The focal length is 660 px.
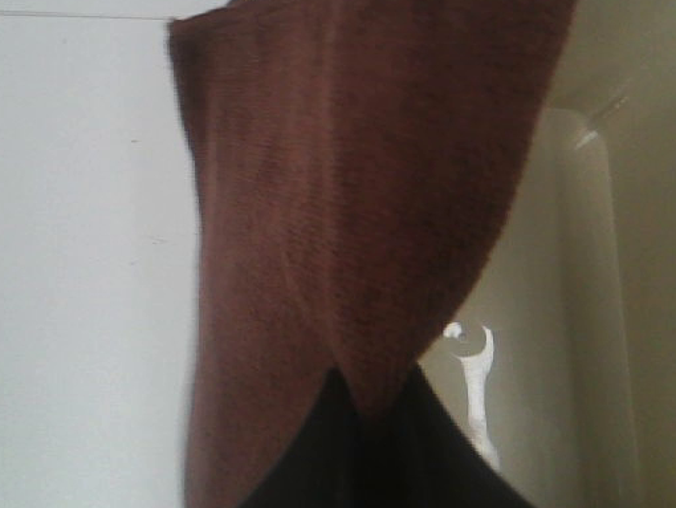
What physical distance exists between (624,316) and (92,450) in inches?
13.66

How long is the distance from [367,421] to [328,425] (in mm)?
11

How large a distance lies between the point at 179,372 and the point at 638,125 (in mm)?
330

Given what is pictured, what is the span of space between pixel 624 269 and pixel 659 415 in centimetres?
9.5

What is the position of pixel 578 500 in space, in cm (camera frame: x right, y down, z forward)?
(15.3, 15.7, 42.3)

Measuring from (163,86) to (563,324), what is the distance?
1.023 ft

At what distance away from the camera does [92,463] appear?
1.327 ft

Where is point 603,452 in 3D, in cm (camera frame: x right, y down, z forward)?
(17.2, 12.8, 42.7)

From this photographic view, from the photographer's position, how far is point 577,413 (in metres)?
0.431

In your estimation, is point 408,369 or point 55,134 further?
point 55,134

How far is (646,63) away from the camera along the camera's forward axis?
1.332 feet

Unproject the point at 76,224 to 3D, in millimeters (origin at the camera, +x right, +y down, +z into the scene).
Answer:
(-165, -19, 428)

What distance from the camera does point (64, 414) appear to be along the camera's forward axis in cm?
40.8

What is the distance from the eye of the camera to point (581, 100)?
460mm

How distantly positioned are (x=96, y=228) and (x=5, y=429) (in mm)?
128

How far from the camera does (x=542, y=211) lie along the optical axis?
455 mm

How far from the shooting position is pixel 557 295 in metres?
0.444

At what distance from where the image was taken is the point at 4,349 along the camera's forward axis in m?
0.411

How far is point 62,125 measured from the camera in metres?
0.439

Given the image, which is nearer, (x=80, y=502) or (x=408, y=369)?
(x=408, y=369)
